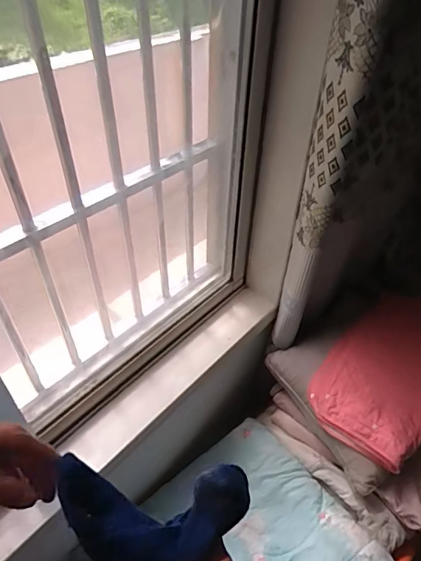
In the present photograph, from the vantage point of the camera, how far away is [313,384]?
1.16 m

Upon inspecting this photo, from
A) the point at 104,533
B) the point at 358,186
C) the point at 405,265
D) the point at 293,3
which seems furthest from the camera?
the point at 405,265

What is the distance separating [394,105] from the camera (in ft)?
2.77

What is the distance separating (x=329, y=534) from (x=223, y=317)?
0.63 meters

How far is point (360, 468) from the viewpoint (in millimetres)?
1078

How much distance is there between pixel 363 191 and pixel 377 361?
0.47 meters

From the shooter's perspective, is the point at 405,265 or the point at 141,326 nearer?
the point at 141,326

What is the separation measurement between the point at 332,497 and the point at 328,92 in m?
1.04

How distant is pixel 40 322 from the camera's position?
2.15 m

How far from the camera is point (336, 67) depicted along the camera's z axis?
0.72 m

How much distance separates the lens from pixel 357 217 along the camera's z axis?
107.3cm

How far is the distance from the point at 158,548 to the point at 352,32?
0.75m

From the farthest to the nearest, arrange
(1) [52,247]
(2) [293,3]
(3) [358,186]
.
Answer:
(1) [52,247]
(3) [358,186]
(2) [293,3]

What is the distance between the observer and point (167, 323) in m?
1.15

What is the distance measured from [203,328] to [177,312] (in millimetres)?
87

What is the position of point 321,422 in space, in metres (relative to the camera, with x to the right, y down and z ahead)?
(0.305, 0.390, 1.130)

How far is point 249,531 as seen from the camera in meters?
1.10

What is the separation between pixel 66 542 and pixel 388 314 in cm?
98.2

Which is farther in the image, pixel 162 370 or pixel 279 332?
pixel 279 332

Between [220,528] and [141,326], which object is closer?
[220,528]

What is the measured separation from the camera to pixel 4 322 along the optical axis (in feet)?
2.66

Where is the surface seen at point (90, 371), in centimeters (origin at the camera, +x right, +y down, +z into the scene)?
(-28.9, 22.3, 107.0)

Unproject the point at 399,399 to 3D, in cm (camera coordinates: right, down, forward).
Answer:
(50.4, 31.7, 108.0)
